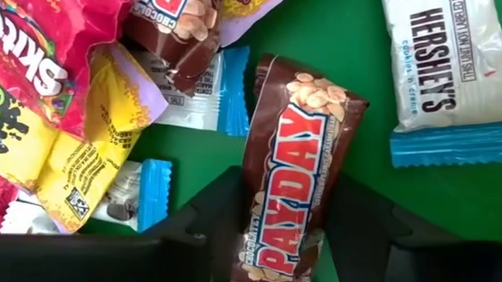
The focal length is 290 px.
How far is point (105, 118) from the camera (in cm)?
10.9
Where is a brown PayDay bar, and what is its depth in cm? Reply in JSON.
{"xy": [172, 23], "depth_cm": 9.7}
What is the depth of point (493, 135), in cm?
8.4
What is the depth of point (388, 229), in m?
0.062
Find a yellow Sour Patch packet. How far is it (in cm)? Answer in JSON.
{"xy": [1, 133], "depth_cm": 11.4}
